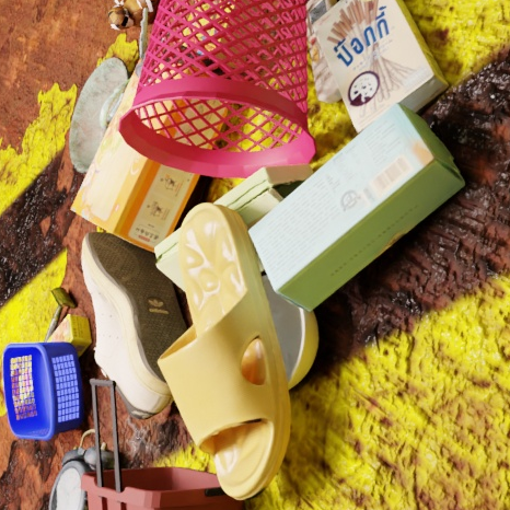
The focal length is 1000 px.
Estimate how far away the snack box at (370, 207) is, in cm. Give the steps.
Edge pixels: (268, 278), (438, 138)
Real span across the view ≈ 18.0 cm
Span in pixels = √((438 − 268)² + (278 − 138)²) = 220 px
Depth = focal length × real span ÷ span in pixels = 1000 × 18.0 ÷ 220 = 81.8 cm
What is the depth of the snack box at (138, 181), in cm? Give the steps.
Edge pixels: (138, 75), (74, 212)
Real span across the view ≈ 16.7 cm
Span in pixels = √((138 − 74)² + (212 − 75)²) = 151 px
Depth = focal length × real span ÷ span in pixels = 1000 × 16.7 ÷ 151 = 110.6 cm
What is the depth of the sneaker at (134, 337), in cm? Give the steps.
Edge pixels: (115, 235), (141, 418)
Real span across the view ≈ 20.3 cm
Span in pixels = √((141 − 115)² + (418 − 235)²) = 185 px
Depth = focal length × real span ÷ span in pixels = 1000 × 20.3 ÷ 185 = 109.7 cm
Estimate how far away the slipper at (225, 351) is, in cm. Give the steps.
Edge pixels: (187, 215), (255, 495)
Real span across the view ≈ 25.1 cm
Span in pixels = √((255 − 187)² + (495 − 215)²) = 288 px
Depth = focal length × real span ÷ span in pixels = 1000 × 25.1 ÷ 288 = 87.2 cm
